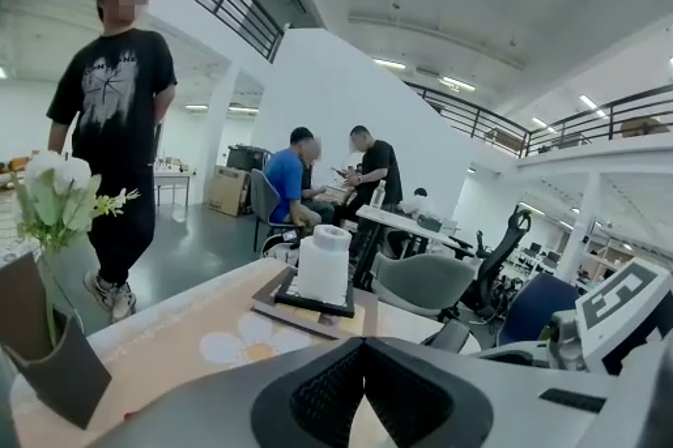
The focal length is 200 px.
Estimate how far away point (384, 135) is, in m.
2.75
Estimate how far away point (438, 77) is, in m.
3.91
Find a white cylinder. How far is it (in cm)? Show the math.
Position in the image: (323, 255)
Opposite edges: (299, 263), (346, 265)
Apparent size = sqrt((346 - 299)^2 + (265 - 263)^2) = 47 px
True size ≈ 8.7 cm
Depth = focal length * true size / apparent size = 200 * 8.7 / 47 = 37.0 cm
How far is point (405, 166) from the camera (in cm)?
284.3
